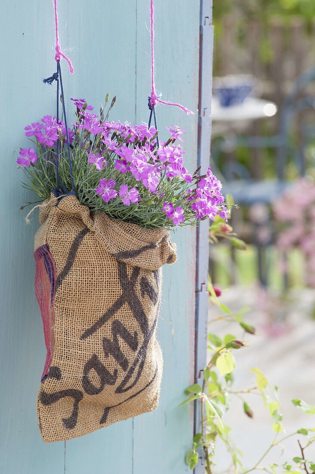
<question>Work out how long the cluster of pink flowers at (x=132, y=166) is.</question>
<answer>25.8 cm.</answer>
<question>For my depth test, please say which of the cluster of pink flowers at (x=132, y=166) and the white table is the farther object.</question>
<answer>The white table.</answer>
